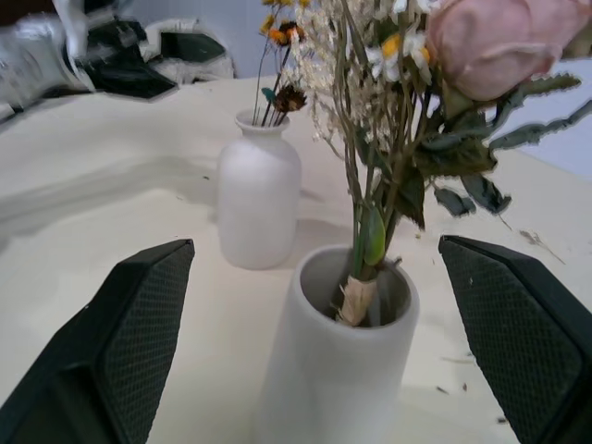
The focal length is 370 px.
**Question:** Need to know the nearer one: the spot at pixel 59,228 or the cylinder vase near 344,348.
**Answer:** The cylinder vase near 344,348

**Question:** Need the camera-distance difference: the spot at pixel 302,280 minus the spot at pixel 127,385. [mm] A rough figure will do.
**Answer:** 108 mm

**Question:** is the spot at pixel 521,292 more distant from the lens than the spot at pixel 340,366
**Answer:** Nope

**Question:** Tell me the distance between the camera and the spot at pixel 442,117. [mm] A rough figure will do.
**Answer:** 129 mm

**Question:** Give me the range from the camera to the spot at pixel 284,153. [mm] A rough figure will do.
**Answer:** 297 mm

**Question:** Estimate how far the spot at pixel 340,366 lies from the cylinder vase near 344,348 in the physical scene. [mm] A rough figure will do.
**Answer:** 11 mm

